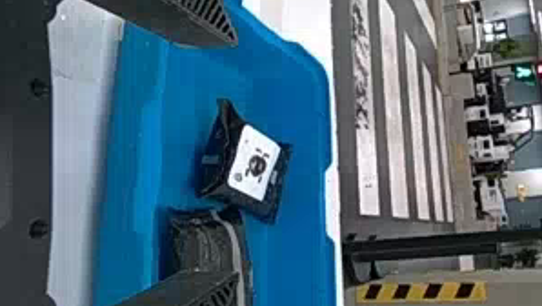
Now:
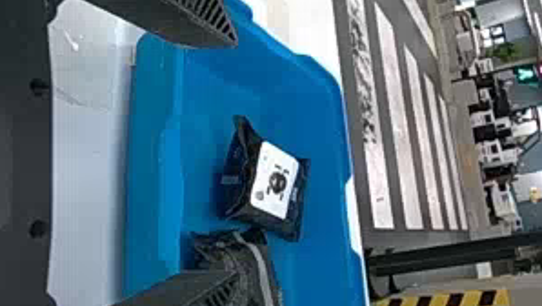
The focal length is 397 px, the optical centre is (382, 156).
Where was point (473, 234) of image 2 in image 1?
[458, 226]
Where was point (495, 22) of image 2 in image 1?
[499, 17]
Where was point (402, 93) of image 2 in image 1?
[399, 80]
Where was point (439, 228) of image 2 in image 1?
[425, 219]
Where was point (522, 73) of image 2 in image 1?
[520, 71]
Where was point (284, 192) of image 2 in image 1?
[263, 175]
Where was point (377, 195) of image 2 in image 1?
[365, 181]
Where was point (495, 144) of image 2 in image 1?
[488, 140]
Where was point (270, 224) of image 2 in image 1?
[247, 205]
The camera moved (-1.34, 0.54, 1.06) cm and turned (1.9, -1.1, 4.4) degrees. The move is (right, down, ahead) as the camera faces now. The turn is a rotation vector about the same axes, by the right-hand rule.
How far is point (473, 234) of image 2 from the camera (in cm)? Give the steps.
Same point in image 1: (458, 226)
Lens distortion: small
With the camera's turn undone = (458, 226) rotated by (-1.9, 1.1, -4.4) degrees = (472, 234)
Disparity in x = 472 − 473 = -1 px, too small to triangulate
Estimated depth ≈ 683.7 cm
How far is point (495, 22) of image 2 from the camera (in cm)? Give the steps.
Same point in image 1: (499, 17)
Lens distortion: small
With the camera's turn undone = (499, 17) rotated by (-1.9, 1.1, -4.4) degrees = (495, 22)
Disparity in x = 495 − 495 = 0 px, too small to triangulate
Estimated depth ≈ 864.5 cm
